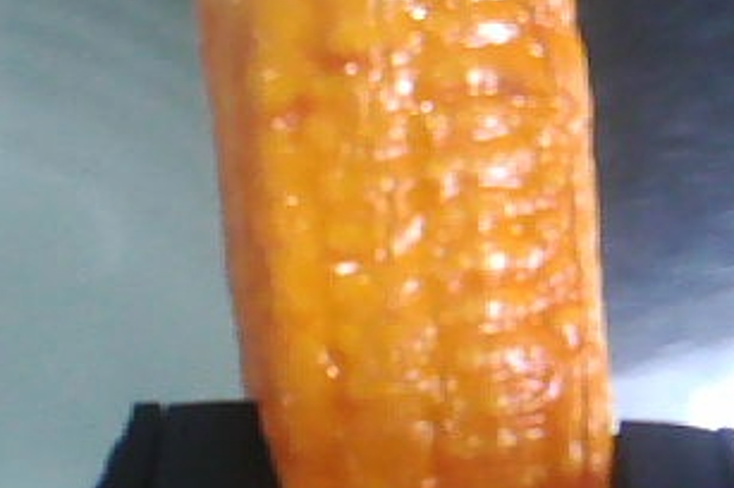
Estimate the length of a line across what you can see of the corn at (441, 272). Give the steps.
True size: about 3.1 cm
Opposite edges: (236, 298), (596, 253)
Size in pixels = sqrt((596 - 236)^2 + (298 - 253)^2) = 363 px
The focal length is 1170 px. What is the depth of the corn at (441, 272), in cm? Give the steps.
Depth = focal length * true size / size in pixels = 1170 * 3.1 / 363 = 10.0 cm
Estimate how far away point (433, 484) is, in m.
0.093
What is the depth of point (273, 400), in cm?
9.6
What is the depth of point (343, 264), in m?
0.093
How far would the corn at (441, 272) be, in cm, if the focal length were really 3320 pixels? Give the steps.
Depth = focal length * true size / size in pixels = 3320 * 3.1 / 363 = 28.4 cm
